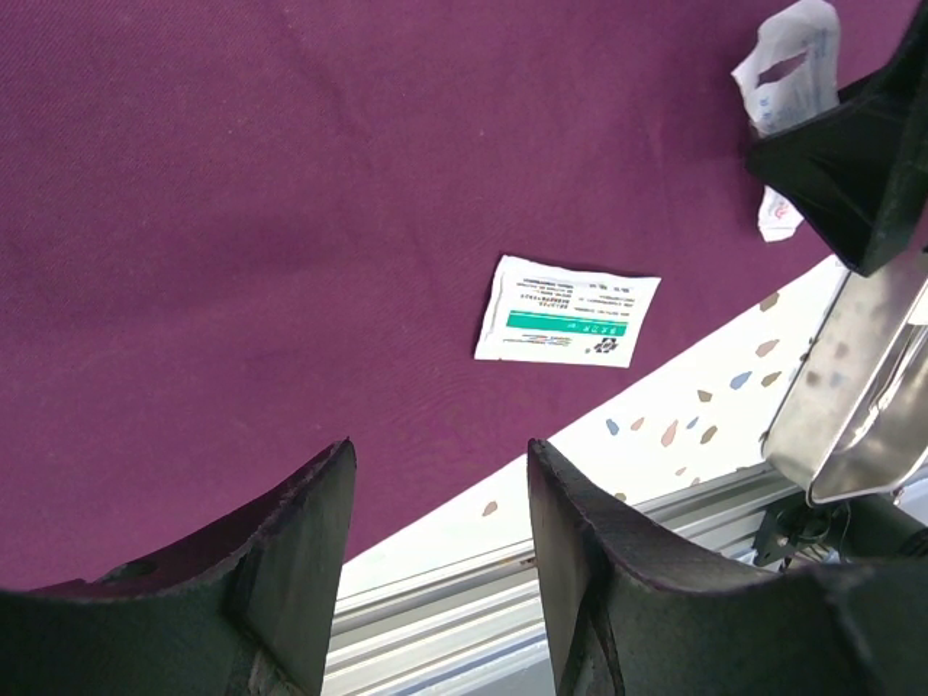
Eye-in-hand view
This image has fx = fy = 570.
1. Which half, top or bottom, does the maroon cloth at (x=266, y=199) occupy after the frame is given a three-quarter turn anticlockwise?
Top
2. If the maroon cloth at (x=266, y=199) were pushed directly away from the centre of the photo, which way would it move in the image, left or right?
Left
